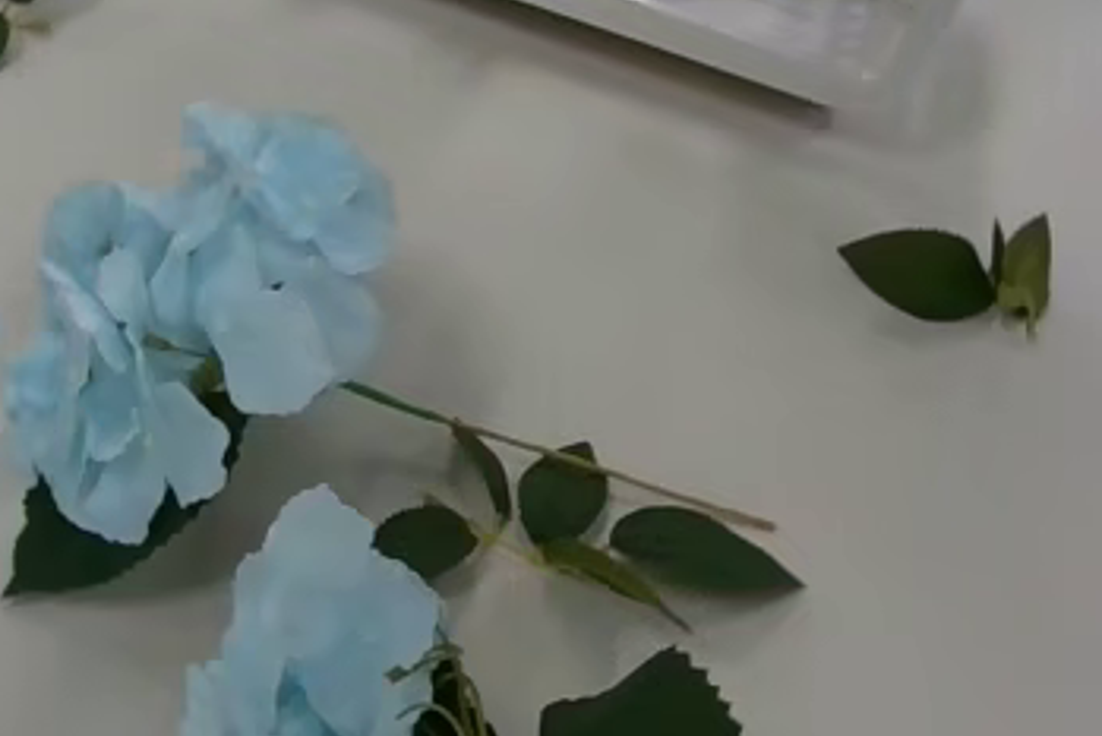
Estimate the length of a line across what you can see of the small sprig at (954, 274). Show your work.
True span ~ 9.6 cm
Endpoints: (857, 274), (1049, 274)
Span in pixels = 1049 - 857 = 192 px
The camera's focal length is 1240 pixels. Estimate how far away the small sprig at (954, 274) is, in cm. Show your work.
Distance from the camera = focal length * true span / span in pixels = 1240 * 9.6 / 192 = 62.0 cm
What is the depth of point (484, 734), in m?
0.331
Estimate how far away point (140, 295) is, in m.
0.382
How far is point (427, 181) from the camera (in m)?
0.589
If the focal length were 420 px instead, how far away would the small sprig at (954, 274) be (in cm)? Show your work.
Distance from the camera = focal length * true span / span in pixels = 420 * 9.6 / 192 = 21.0 cm
